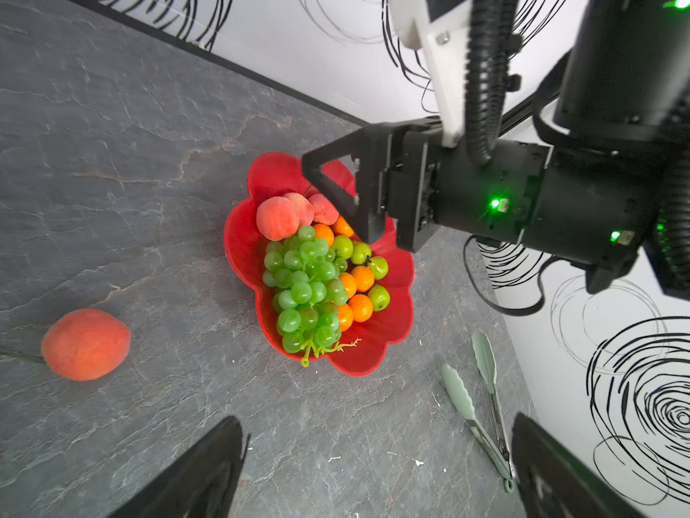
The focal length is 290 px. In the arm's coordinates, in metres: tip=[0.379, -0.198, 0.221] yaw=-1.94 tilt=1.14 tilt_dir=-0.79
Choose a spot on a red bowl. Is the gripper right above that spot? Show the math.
Red bowl: at (384, 340)
Where the gripper would land: (196, 436)
Offset right in the picture ≈ 0.165 m
Offset up in the picture ≈ 0.092 m
Picture right, in the arm's axes = (cos(yaw), sin(yaw)) = (cos(-1.94), sin(-1.94)) = (-0.361, -0.933)
Picture up, in the arm's axes = (-sin(yaw), cos(yaw)) = (0.933, -0.361)
Move = offset right * picture right + offset up * picture up = 0.165 * (-0.361, -0.933) + 0.092 * (0.933, -0.361) = (0.026, -0.187) m
Goal = tip + move = (0.379, -0.198) + (0.026, -0.187) = (0.405, -0.385) m
Length of the move = sqrt(0.026^2 + (-0.187)^2) = 0.189 m
Lined up (within 0.02 m)? 0.189 >= 0.02, so no
